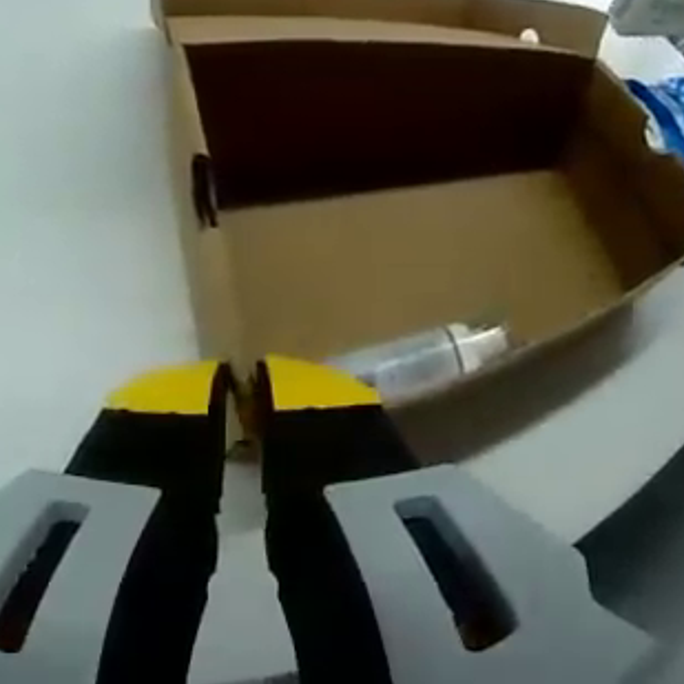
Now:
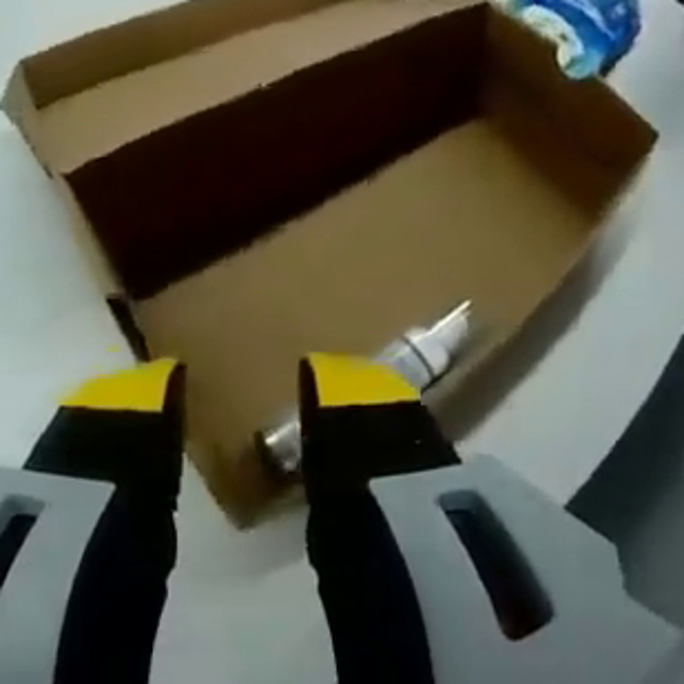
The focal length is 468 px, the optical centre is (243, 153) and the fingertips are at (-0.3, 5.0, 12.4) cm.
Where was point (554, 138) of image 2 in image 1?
[621, 205]
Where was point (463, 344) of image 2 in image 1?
[494, 356]
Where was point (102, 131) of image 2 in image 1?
[227, 30]
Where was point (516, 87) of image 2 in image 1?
[600, 148]
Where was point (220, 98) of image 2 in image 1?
[343, 38]
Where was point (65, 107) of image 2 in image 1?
[184, 18]
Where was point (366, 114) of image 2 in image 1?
[462, 118]
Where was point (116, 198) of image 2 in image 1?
[225, 94]
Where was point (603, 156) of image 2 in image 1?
[662, 231]
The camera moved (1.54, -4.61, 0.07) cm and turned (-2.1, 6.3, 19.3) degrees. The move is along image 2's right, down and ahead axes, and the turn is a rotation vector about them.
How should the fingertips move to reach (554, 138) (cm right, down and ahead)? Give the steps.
Same point in image 1: (621, 205)
Lens distortion: too large to triangulate
Estimated depth: about 27.1 cm
Right of the camera: about 21.4 cm
Down from the camera: about -1.0 cm
Offset = (right, down, depth) - fingertips = (21.4, -1.0, 27.1) - (-0.3, 5.0, 12.4) = (21.7, -6.0, 14.7) cm
Would the fingertips close on that exact spot? no
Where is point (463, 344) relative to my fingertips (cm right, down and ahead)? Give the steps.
Same point in image 1: (494, 356)
Lens distortion: too large to triangulate
Estimated depth: about 20.1 cm
Right of the camera: about 11.0 cm
Down from the camera: about 9.5 cm
Offset = (right, down, depth) - fingertips = (11.0, 9.5, 20.1) - (-0.3, 5.0, 12.4) = (11.3, 4.5, 7.7) cm
Would the fingertips close on that exact spot? no
